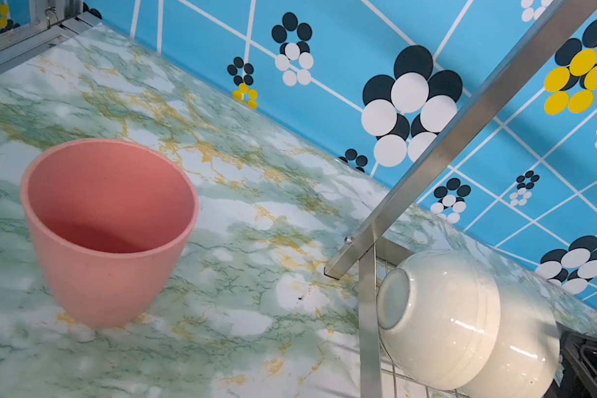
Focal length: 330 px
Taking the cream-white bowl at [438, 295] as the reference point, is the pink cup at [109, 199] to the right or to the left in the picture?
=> left
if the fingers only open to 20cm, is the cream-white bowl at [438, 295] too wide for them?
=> nope
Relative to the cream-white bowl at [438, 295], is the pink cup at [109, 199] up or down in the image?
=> up
